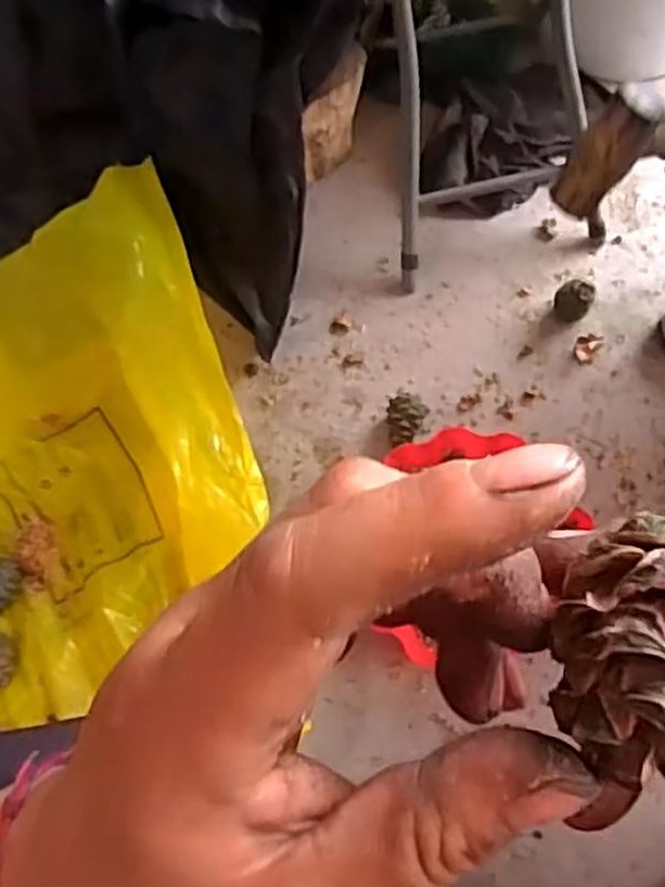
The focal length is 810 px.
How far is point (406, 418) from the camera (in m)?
0.851
